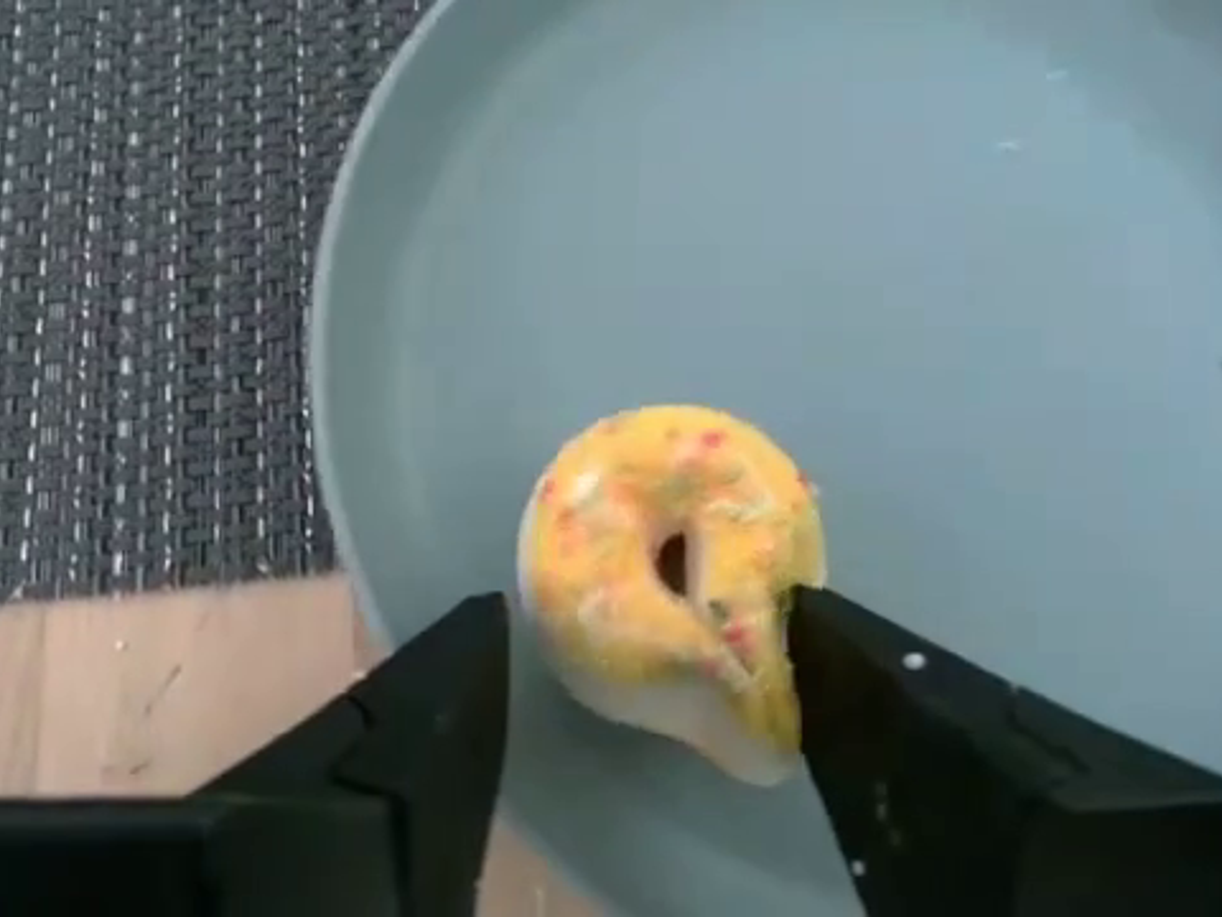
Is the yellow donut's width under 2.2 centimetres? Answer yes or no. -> No.
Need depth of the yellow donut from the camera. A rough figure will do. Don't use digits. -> Ten centimetres.
